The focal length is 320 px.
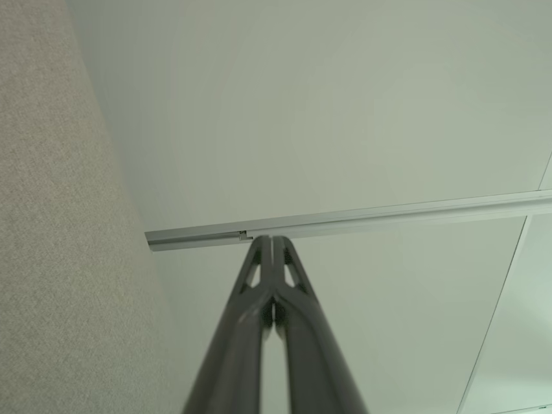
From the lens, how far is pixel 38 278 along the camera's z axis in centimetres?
21.5

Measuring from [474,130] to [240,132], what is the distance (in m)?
0.51

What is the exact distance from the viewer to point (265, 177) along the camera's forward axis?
74.5 cm

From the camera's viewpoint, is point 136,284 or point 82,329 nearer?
point 82,329

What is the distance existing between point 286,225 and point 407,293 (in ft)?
1.42

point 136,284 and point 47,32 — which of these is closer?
point 47,32

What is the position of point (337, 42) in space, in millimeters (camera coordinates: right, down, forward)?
(114, -309, 608)

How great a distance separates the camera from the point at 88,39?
578 millimetres

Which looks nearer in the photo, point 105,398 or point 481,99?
point 105,398

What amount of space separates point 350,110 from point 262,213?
1.024 feet

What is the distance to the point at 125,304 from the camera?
339mm

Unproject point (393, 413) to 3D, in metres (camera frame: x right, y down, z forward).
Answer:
(0.465, 0.819, 1.205)

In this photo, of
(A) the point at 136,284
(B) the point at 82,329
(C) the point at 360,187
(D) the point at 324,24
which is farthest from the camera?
(C) the point at 360,187

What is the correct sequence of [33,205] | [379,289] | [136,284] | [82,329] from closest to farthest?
[33,205], [82,329], [136,284], [379,289]

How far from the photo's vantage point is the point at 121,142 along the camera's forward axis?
2.203ft

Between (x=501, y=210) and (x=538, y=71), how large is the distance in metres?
0.33

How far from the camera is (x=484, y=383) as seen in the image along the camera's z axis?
1151mm

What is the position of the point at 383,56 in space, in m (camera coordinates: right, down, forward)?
(0.207, -0.291, 0.621)

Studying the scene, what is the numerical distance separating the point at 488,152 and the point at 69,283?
82.6 centimetres

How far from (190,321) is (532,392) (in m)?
1.39

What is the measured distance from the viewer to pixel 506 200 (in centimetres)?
78.5

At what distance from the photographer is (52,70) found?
277 millimetres

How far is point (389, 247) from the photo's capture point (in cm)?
83.7
